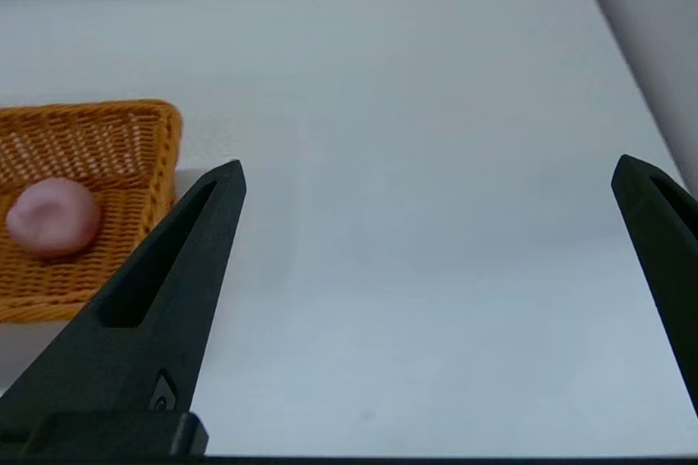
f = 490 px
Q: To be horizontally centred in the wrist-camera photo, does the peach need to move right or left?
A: Right.
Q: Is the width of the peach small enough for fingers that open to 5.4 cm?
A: No.
